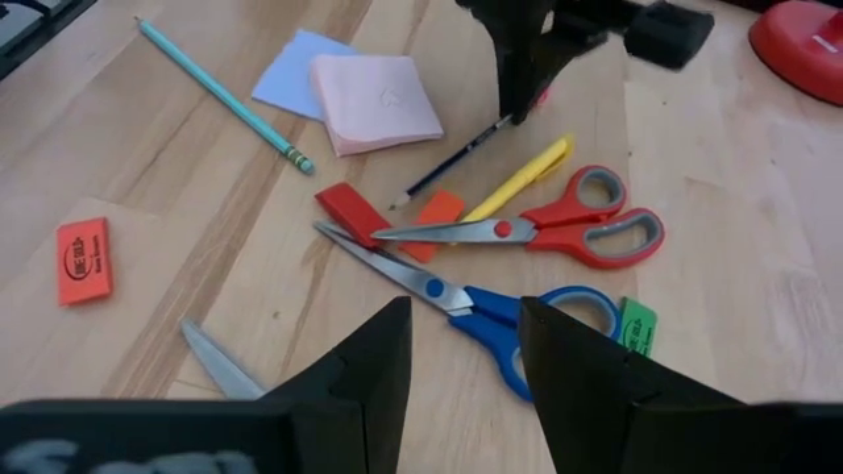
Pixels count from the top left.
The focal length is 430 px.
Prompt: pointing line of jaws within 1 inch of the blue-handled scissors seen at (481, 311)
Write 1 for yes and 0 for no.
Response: 0

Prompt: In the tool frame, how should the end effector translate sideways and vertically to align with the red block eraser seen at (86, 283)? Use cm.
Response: 17.5 centimetres left, 3.7 centimetres down

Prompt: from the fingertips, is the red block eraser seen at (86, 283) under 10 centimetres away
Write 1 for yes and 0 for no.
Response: 0

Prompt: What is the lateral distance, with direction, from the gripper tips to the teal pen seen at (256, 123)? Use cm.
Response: 11.9 centimetres left

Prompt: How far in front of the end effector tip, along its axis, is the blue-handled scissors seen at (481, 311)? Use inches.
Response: about 4.3 inches

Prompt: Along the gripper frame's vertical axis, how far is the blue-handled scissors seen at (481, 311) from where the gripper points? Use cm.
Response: 6.4 centimetres down

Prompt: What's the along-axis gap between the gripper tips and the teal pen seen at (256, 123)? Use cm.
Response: about 18.7 centimetres

